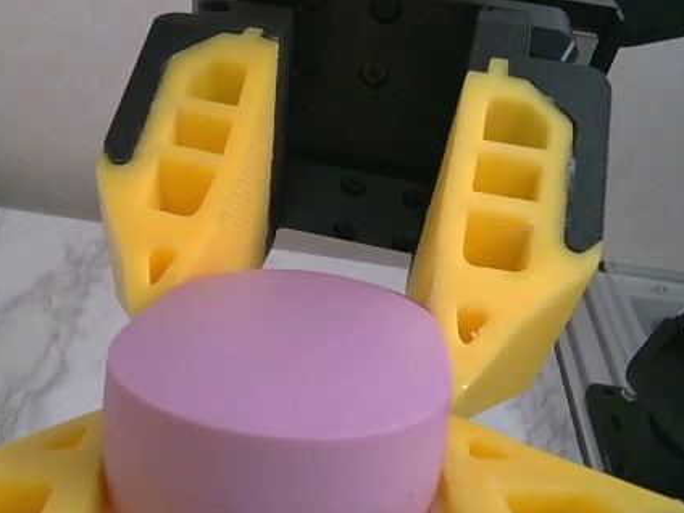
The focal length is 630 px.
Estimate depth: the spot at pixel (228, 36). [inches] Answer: 4.7 inches.
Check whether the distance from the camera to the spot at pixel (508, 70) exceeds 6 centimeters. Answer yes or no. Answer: Yes
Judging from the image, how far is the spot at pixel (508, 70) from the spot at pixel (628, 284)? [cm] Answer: 71.1 centimeters
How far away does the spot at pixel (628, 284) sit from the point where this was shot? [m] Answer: Around 0.761 meters.
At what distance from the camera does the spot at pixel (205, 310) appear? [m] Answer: I'd estimate 0.081 meters.
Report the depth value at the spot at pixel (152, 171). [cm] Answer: 10.4 centimeters, roughly.
